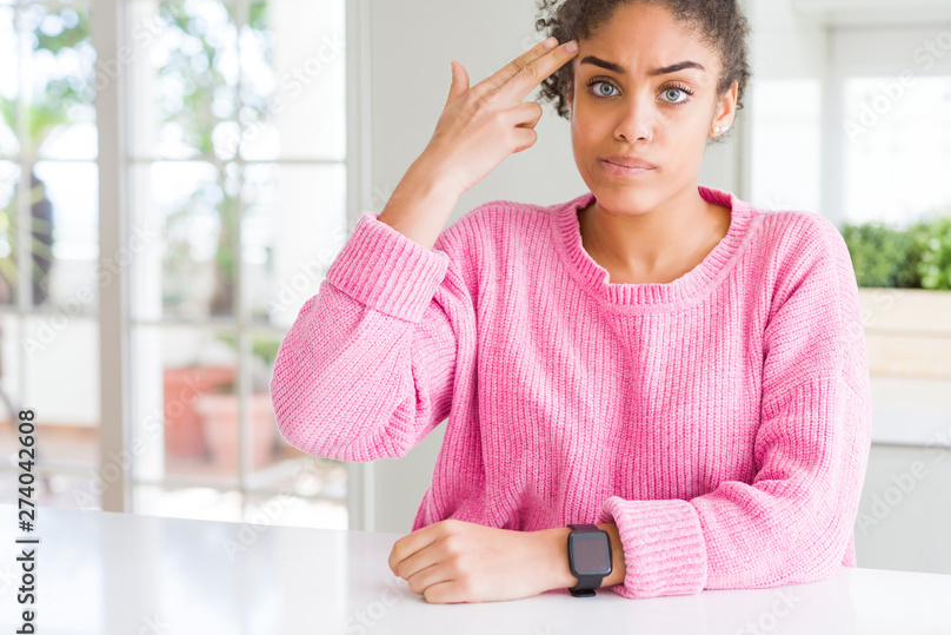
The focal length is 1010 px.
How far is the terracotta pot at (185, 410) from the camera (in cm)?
362.5
